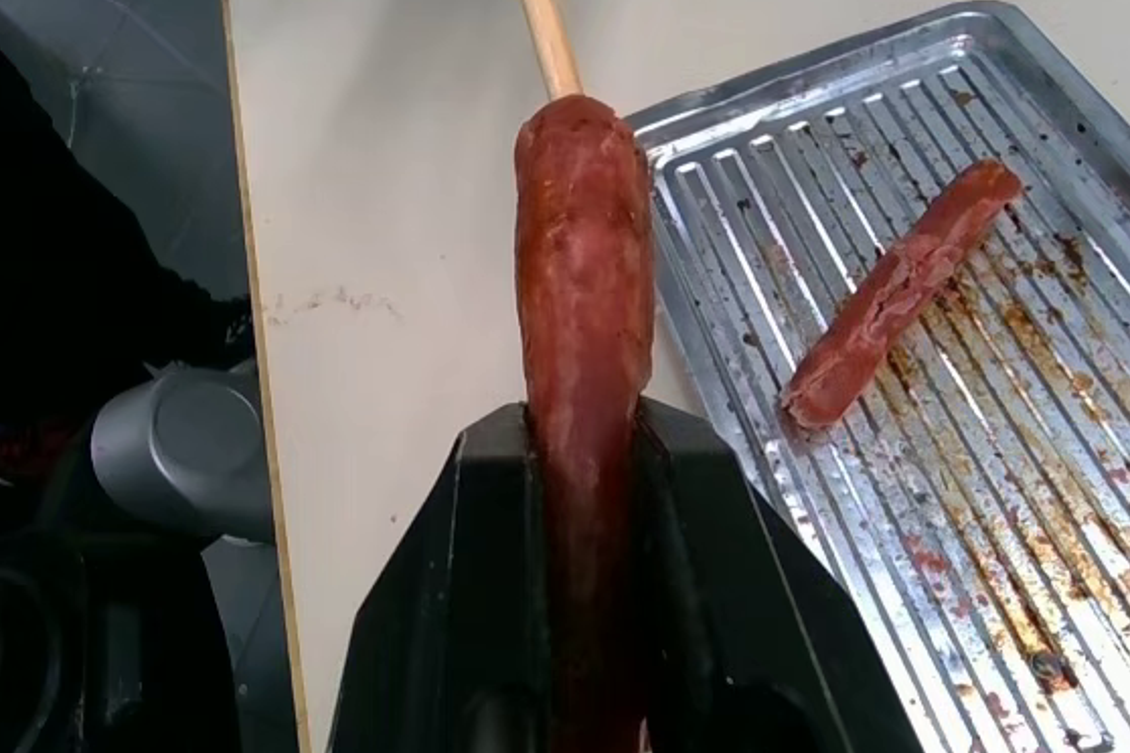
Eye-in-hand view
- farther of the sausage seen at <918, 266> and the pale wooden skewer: The sausage.
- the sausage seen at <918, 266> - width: 1.6 cm.
